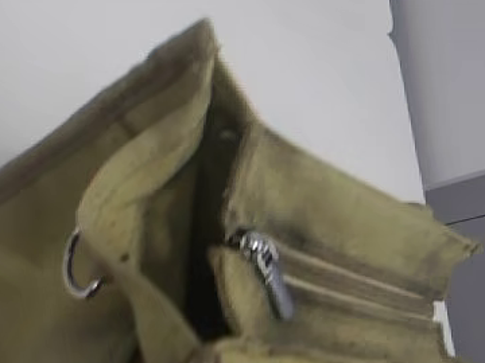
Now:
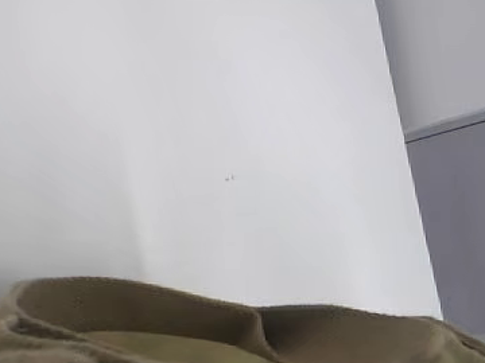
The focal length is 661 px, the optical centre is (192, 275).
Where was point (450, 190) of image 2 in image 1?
[469, 269]
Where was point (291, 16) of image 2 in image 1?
[334, 70]
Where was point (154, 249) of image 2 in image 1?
hidden
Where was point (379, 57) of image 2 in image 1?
[406, 119]
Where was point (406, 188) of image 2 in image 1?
hidden
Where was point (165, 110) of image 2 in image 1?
hidden
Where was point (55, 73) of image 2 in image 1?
hidden
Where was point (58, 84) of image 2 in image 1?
hidden
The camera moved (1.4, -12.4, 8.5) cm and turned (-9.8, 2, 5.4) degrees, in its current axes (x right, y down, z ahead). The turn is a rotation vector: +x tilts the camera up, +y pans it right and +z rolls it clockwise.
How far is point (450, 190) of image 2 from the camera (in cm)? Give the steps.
Same point in image 1: (469, 269)
Lens distortion: small
Corrected for the turn = (469, 269) rotated by (9.8, -2, -5.4) degrees = (440, 130)
Shift in y = 130 - 190 = -60 px
Pixels from centre = 130 - 275 = -145 px
Depth = (focal length * move down - pixels from centre * move ahead) / shift = (661 * (-12.4) - (-145) * 8.5) / (-60) = (-8196.4 - (-1232.5)) / (-60) = -6963.9 / (-60) = 116.1 cm
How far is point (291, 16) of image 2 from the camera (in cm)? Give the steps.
Same point in image 1: (334, 70)
Lens distortion: small
Corrected for the turn = (334, 70) rotated by (9.8, -2, -5.4) degrees = (293, -73)
Shift in y = -73 - 16 = -89 px
Pixels from centre = -73 - 275 = -348 px
Depth = (focal length * move down - pixels from centre * move ahead) / shift = (661 * (-12.4) - (-348) * 8.5) / (-89) = (-8196.4 - (-2958)) / (-89) = -5238.4 / (-89) = 58.9 cm
